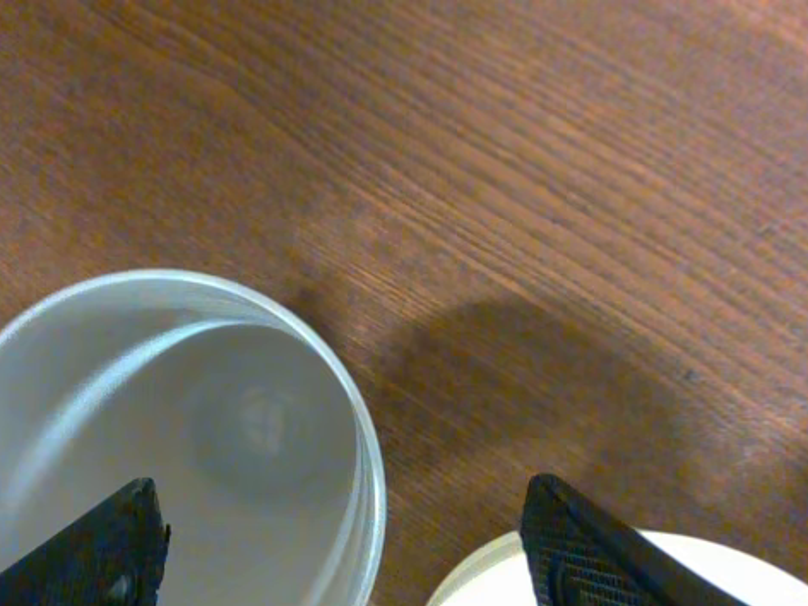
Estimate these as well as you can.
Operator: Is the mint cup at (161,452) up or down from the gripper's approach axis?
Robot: down
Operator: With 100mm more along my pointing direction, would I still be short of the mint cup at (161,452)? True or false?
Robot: false
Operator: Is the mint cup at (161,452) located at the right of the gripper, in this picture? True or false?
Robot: false
